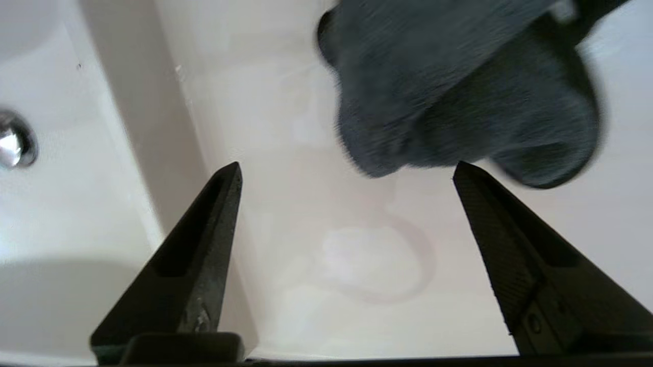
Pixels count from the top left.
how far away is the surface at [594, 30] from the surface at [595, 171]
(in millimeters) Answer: 77 millimeters
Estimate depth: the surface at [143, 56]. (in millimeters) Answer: 237 millimeters
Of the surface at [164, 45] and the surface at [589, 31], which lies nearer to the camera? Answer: the surface at [589, 31]
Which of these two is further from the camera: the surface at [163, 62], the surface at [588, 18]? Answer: the surface at [163, 62]
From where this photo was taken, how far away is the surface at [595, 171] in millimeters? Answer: 189 millimeters
